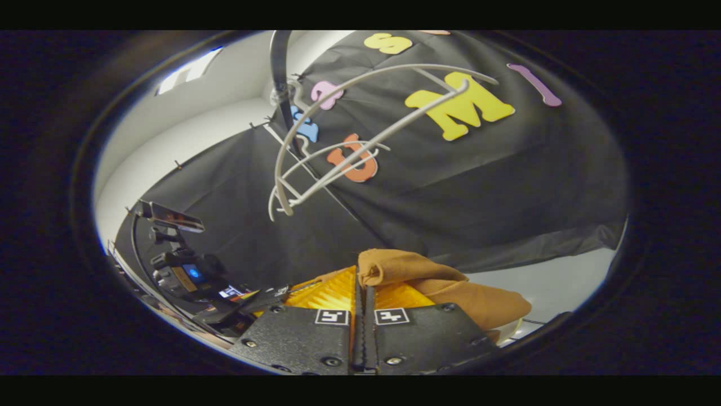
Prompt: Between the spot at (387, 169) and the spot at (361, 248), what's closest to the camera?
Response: spot at (387, 169)

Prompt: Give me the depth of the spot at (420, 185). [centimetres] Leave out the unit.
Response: 79.9

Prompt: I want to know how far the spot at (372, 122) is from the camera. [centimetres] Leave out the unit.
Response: 66.4

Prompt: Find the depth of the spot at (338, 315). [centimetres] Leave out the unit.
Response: 6.8

